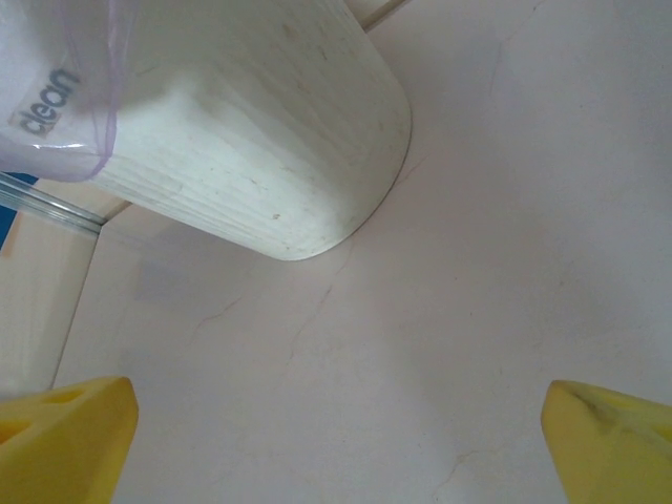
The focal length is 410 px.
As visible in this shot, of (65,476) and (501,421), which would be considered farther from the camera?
(501,421)

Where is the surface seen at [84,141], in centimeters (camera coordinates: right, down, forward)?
(-13.7, -6.1, 22.4)

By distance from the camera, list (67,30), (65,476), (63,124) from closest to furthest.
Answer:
(65,476) → (67,30) → (63,124)

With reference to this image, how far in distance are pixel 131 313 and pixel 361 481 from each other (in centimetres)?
44.8

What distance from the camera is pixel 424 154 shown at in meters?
0.342

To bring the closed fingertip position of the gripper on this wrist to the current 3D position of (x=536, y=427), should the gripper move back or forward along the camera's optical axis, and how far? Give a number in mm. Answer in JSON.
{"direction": "forward", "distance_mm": 125}

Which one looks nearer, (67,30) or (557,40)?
(67,30)

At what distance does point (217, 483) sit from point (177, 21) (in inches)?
13.75

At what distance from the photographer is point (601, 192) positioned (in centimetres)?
24.1

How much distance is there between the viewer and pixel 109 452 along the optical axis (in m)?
0.085

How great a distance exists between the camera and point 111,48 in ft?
0.666

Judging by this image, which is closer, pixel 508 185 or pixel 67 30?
pixel 67 30

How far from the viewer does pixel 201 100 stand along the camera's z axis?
233mm

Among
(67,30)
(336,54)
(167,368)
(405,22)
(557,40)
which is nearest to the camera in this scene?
(67,30)

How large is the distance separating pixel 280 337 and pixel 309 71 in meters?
0.222

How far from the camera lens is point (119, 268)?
0.684 metres

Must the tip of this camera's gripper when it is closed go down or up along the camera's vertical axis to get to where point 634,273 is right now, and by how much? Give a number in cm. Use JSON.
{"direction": "up", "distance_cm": 2.2}

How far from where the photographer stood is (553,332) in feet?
0.755

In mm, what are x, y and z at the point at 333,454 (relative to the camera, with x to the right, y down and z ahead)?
(-1, 143, 291)

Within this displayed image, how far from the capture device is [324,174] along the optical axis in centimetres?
30.9

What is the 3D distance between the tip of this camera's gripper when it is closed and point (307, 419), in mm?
244

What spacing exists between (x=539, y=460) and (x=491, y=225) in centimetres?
14.3

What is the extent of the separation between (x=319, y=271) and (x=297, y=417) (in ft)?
0.403

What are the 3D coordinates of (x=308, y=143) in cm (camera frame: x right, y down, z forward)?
(-1.8, -7.6, 28.9)

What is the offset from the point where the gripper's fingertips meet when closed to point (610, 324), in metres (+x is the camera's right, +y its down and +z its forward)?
(0.143, 0.005, 0.120)

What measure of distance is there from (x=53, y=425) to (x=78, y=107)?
193 millimetres

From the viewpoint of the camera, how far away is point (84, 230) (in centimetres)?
85.4
